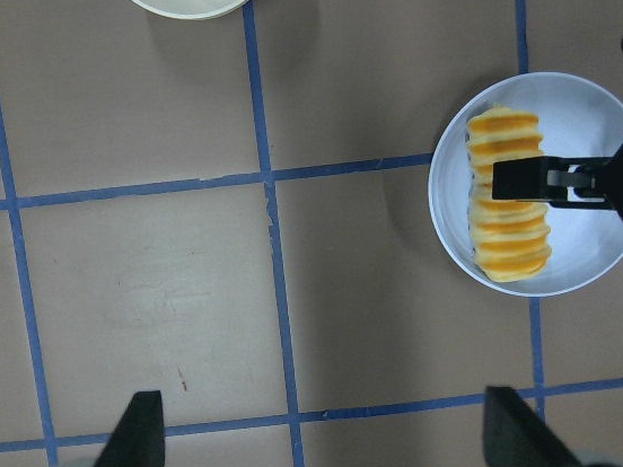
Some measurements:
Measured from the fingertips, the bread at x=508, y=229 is 13.7 inches away.
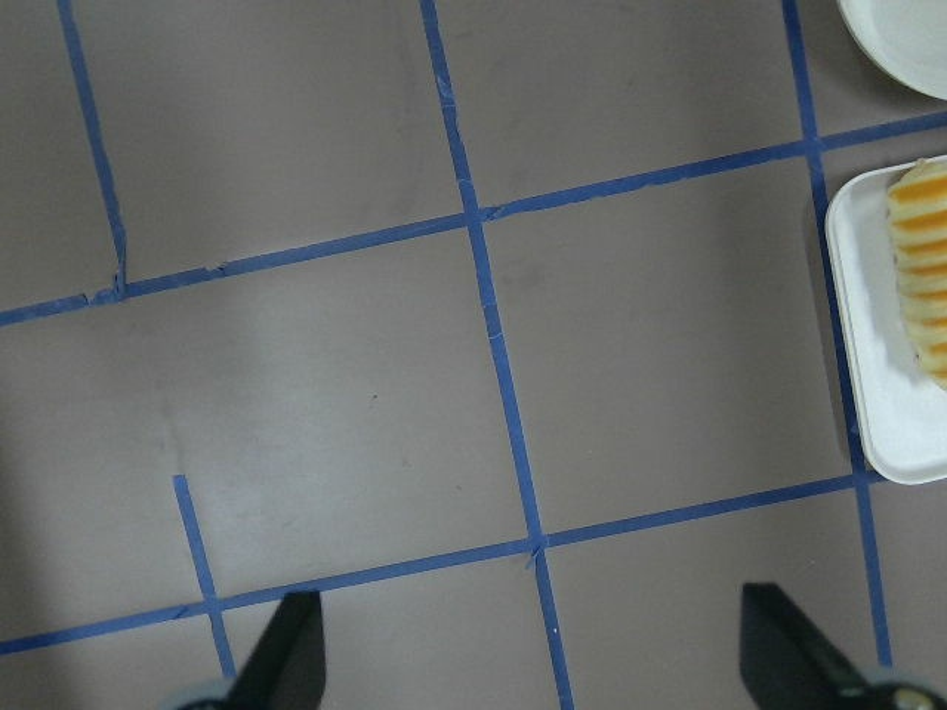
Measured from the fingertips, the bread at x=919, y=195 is 16.6 inches away.
